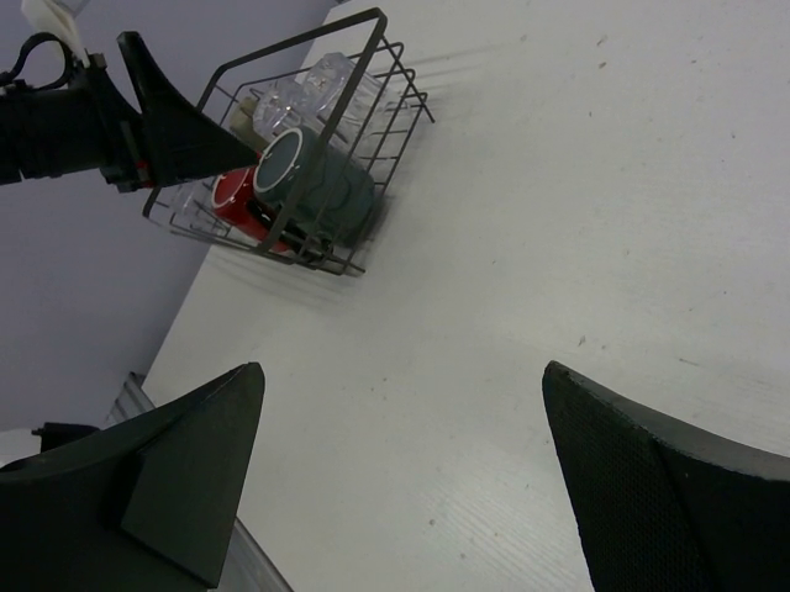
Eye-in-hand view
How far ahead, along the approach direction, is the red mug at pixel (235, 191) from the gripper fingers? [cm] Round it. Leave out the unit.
32
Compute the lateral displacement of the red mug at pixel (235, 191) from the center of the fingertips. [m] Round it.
0.17 to the left
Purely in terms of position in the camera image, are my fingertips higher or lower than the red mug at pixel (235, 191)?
lower
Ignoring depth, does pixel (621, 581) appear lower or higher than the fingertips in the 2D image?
lower
